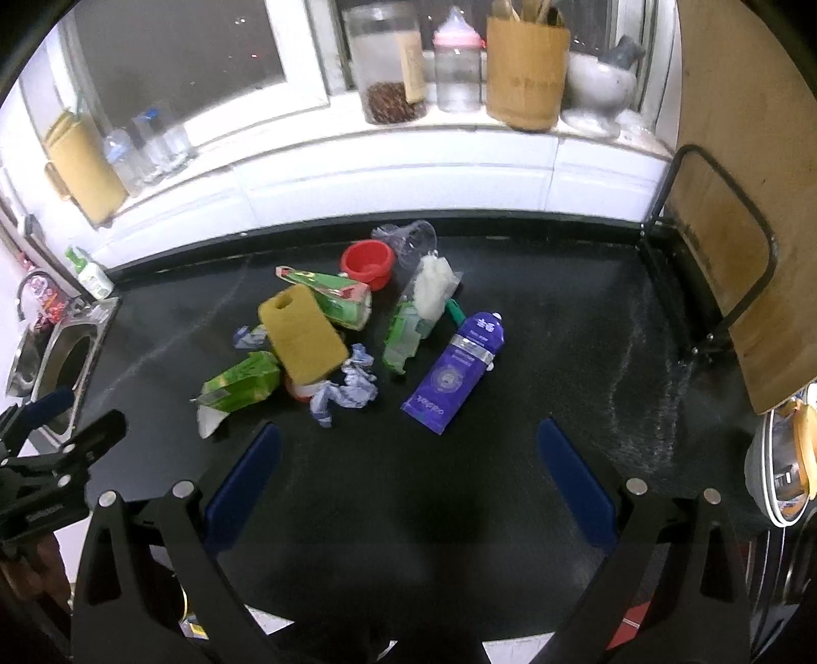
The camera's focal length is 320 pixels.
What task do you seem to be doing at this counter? Clearing up scattered rubbish
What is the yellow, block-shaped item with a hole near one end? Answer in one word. Sponge
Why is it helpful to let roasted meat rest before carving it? Resting helps the meat keep its juices when it is cut.
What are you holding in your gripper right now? Nothing
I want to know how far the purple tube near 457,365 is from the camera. 323 millimeters
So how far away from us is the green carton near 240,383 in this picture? 309 millimeters
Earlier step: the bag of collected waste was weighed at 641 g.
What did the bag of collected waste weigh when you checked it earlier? 641 g
